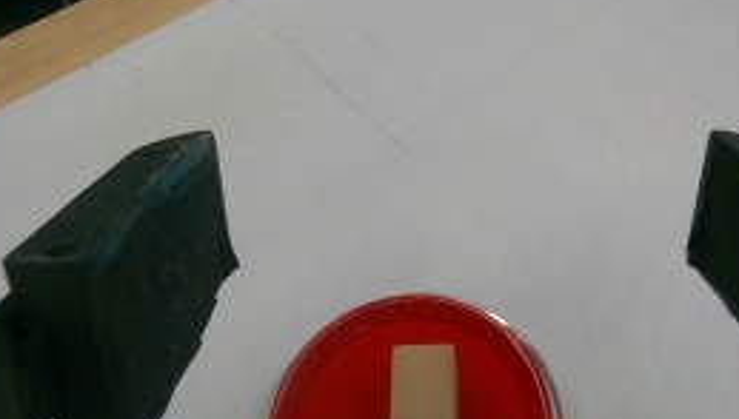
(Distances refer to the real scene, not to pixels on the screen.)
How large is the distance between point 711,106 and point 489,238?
0.104 meters

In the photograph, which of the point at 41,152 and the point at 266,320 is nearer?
the point at 266,320

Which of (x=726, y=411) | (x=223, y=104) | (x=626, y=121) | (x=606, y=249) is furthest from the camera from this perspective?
(x=223, y=104)

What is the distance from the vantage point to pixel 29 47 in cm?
37.4

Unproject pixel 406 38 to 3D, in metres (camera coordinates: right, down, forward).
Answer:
(0.018, -0.079, 0.285)

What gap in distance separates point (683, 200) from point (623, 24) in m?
0.099

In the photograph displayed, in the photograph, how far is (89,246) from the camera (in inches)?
2.86

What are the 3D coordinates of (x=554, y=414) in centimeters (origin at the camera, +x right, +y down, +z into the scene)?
(4.9, 5.4, 15.9)

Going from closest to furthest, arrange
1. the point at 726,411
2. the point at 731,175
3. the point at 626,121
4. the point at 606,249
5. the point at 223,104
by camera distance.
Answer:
1. the point at 731,175
2. the point at 726,411
3. the point at 606,249
4. the point at 626,121
5. the point at 223,104

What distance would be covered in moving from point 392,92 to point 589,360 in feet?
0.458

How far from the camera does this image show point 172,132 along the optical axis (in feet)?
0.906

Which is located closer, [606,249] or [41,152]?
[606,249]

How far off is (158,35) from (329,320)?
19.6cm

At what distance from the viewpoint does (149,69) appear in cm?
30.7

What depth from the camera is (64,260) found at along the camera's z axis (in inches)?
2.76

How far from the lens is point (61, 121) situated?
295mm

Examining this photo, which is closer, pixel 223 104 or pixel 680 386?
pixel 680 386

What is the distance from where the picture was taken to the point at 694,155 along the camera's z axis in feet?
0.701

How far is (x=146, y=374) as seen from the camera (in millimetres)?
81

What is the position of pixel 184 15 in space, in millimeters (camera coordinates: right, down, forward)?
(-103, -109, 357)

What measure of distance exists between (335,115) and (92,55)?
0.548 ft

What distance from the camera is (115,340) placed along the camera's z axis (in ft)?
0.246

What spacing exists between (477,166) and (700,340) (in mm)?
97
